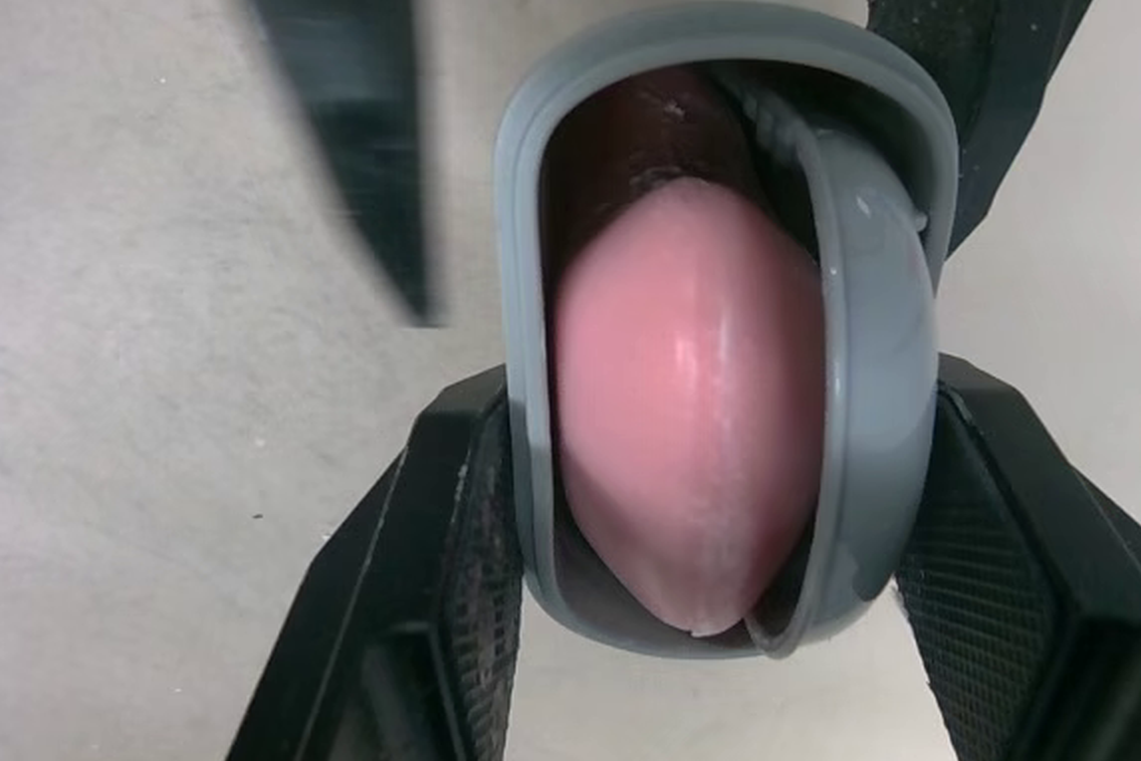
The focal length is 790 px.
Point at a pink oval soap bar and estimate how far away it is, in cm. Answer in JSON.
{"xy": [689, 309], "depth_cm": 6.3}
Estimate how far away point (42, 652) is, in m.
0.137
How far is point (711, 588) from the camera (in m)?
0.067
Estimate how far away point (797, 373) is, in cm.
6.4
